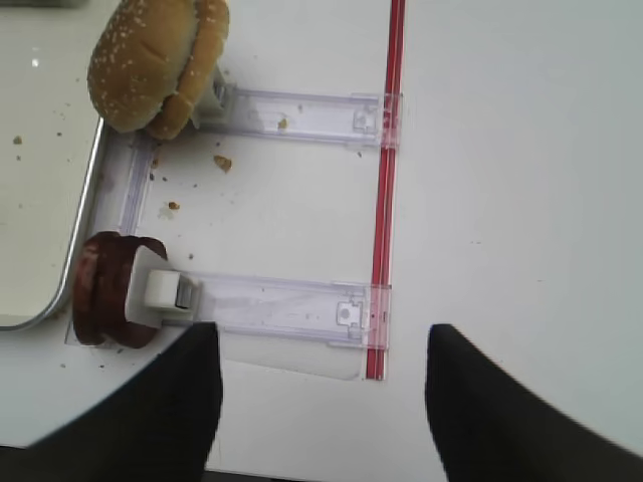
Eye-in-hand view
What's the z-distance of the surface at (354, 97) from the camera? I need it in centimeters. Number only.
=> 34.2
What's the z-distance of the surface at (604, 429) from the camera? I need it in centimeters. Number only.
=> 28.1
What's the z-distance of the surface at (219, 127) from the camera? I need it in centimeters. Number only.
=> 33.7
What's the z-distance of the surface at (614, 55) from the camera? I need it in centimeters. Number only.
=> 34.7
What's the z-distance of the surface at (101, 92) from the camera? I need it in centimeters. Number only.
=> 26.9
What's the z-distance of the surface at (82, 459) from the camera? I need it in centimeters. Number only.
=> 6.5
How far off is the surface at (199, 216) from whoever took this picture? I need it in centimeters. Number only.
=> 32.0
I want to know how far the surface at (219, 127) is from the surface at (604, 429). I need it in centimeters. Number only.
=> 30.0
